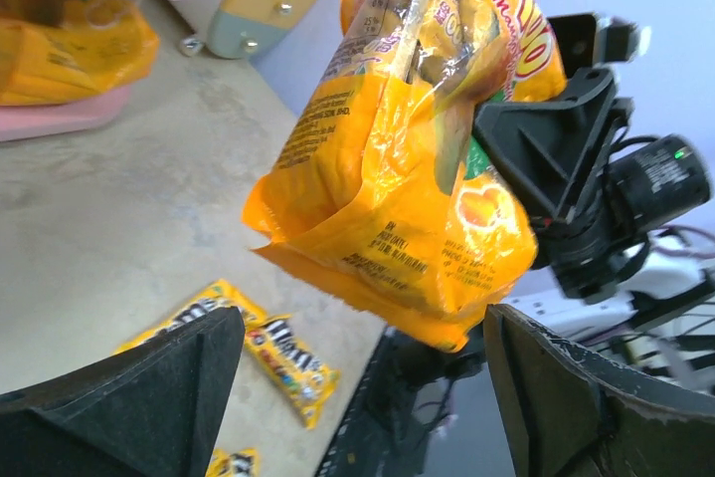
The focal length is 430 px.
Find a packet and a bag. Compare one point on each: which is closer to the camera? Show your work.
Packet: pixel (301, 376), depth ≈ 42.8 cm
Bag: pixel (50, 51), depth ≈ 32.0 cm
Comparison: 32.0 < 42.8
Answer: bag
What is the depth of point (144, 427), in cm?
8.8
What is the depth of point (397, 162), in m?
0.13
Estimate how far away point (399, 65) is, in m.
0.14
